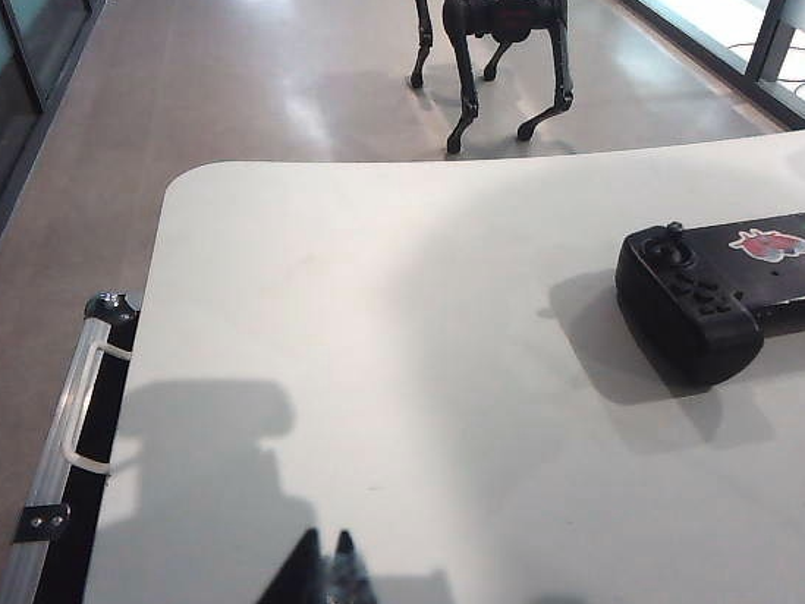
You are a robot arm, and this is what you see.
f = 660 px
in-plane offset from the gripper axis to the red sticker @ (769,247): 24.6 cm to the right, 10.3 cm down.
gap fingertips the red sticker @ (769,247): 41.8 cm.
